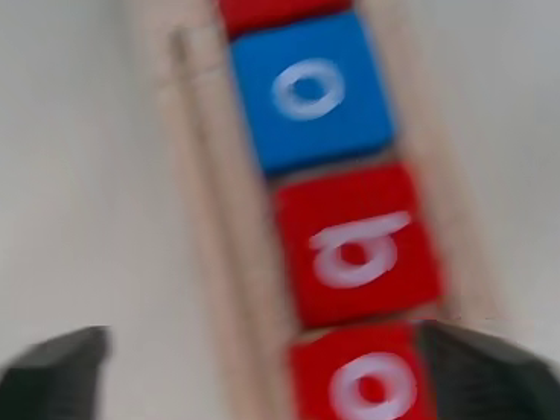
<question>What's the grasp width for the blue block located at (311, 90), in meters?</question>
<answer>roughly 0.029 meters</answer>
